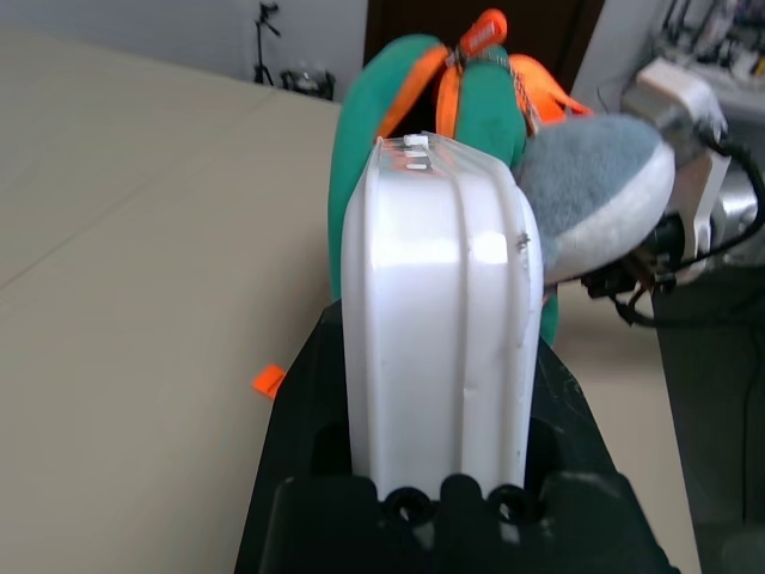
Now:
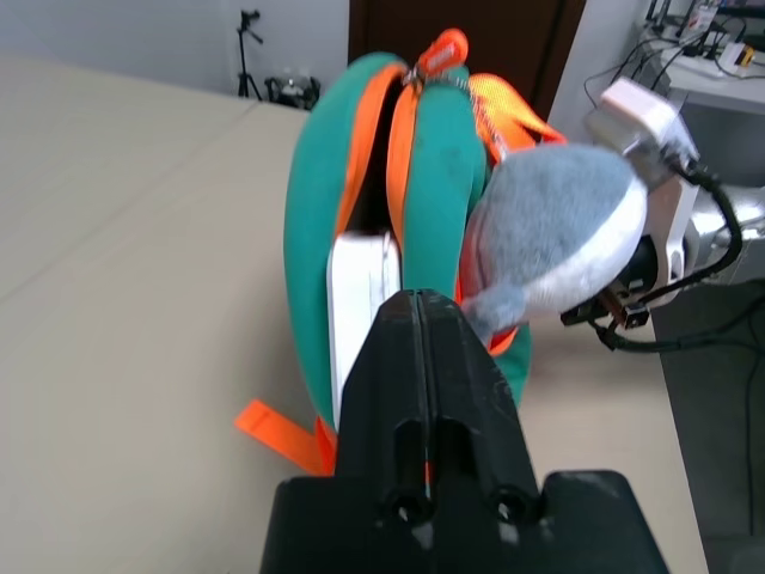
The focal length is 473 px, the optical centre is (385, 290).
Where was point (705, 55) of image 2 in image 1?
[720, 63]
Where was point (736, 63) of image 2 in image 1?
[750, 73]
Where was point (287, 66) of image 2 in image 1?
[303, 60]
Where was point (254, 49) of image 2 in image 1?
[271, 42]
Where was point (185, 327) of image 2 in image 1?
[212, 296]
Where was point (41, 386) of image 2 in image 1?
[76, 343]
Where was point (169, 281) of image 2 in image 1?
[196, 253]
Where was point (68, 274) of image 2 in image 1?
[100, 242]
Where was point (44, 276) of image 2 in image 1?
[77, 243]
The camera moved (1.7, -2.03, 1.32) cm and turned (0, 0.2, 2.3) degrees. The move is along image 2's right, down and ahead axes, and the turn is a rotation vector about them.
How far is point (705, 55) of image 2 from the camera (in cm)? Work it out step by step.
Match in image 1: (720, 63)
Lens distortion: small
Without the rotation = (720, 63) rotated by (0, -0.2, -2.3) degrees = (708, 50)
Parallax in y = 50 − 55 = -5 px, too small to triangulate
Depth ≈ 139.2 cm
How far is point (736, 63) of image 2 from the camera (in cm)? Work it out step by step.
Match in image 1: (750, 73)
Lens distortion: small
Without the rotation = (750, 73) rotated by (0, -0.2, -2.3) degrees = (738, 59)
Parallax in y = 59 − 63 = -4 px, too small to triangulate
Depth ≈ 136.3 cm
